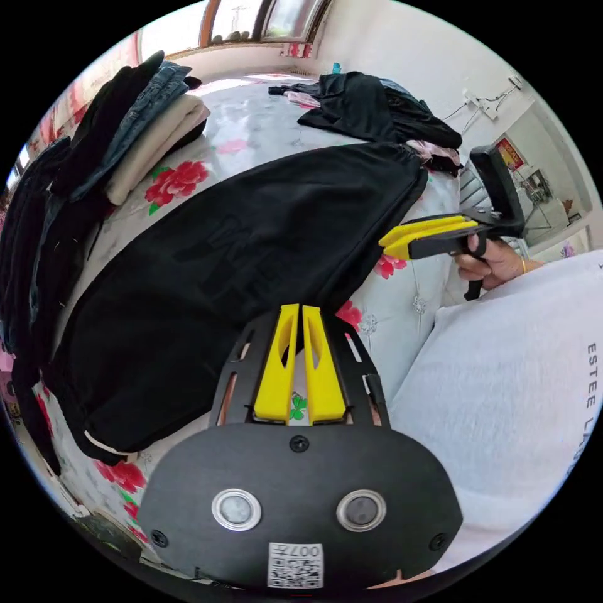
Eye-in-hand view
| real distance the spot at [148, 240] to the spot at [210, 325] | 199 millimetres |
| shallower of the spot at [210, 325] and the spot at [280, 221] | the spot at [210, 325] |
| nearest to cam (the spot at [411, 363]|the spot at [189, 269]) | the spot at [189, 269] |
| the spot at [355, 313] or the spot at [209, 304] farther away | the spot at [355, 313] |
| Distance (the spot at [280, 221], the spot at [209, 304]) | 179 millimetres |
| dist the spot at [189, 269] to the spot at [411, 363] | 409 millimetres |
